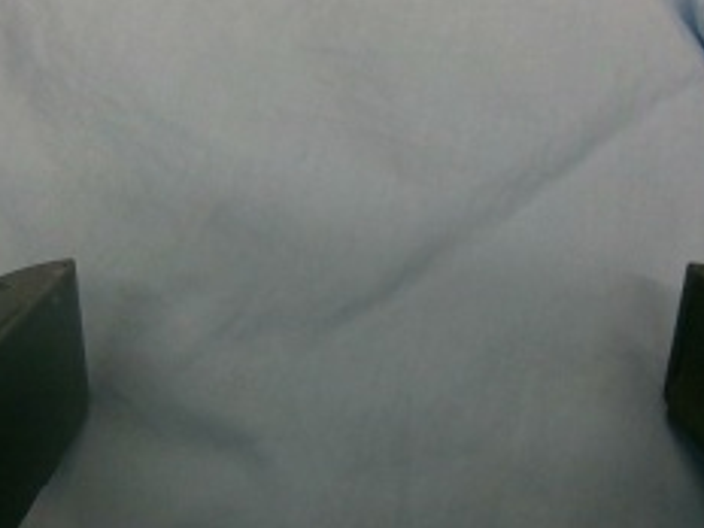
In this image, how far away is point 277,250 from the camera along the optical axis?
0.353 feet

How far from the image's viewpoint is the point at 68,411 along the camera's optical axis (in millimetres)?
76

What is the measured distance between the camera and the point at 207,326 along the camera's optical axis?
0.333 feet

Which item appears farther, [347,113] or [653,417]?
[347,113]

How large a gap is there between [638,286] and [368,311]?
1.72 inches

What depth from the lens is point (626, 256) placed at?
110 mm

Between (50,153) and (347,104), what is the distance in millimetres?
54

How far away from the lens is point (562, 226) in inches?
4.43

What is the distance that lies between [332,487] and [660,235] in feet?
0.223

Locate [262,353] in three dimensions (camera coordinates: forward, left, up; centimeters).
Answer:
(10.0, 1.4, -1.4)

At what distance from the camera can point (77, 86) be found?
12.0cm

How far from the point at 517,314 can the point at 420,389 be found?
2.0 centimetres

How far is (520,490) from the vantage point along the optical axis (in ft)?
0.308

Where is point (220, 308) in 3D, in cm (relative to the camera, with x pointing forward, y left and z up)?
(10.3, 2.1, -0.7)

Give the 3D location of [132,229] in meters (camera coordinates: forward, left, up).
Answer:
(0.108, 0.037, 0.006)

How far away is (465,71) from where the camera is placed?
0.417 feet

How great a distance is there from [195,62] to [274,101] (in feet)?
0.060

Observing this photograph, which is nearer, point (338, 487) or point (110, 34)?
point (338, 487)

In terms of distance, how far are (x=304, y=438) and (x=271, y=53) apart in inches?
2.90

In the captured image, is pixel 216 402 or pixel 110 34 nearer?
pixel 216 402

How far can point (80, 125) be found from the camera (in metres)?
0.116
